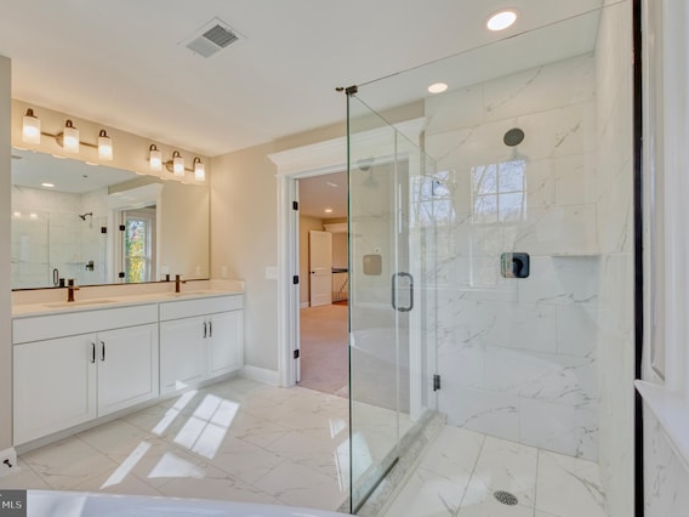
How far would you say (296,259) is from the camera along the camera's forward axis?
3302 mm

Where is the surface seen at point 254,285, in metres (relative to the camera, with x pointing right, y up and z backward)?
(-0.97, -0.29, -3.44)

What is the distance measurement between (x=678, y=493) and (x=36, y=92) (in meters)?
3.62

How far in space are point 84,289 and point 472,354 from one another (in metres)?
3.14

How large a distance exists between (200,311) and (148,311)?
1.59 feet

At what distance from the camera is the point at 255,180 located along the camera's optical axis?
342 cm

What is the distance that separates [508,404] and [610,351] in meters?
0.85

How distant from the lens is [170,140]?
321 cm

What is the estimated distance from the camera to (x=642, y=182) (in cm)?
102

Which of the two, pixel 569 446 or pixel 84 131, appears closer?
pixel 569 446

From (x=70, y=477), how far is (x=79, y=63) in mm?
2422

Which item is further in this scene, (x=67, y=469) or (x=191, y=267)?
(x=191, y=267)

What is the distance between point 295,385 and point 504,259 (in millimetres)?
2233

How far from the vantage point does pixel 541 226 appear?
2.12 metres

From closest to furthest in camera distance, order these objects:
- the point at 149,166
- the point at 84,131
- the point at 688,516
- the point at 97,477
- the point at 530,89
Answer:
1. the point at 688,516
2. the point at 97,477
3. the point at 530,89
4. the point at 84,131
5. the point at 149,166

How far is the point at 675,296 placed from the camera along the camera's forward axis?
718 mm

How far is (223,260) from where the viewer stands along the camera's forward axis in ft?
12.0

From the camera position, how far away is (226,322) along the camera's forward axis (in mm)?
3300

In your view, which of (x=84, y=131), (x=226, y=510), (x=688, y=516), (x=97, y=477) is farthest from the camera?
(x=84, y=131)

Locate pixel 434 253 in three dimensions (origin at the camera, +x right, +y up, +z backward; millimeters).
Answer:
(658, 39, -2451)

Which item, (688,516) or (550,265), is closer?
(688,516)

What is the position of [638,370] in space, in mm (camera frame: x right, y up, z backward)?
(893, -343, -1041)

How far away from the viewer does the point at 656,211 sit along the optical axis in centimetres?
86
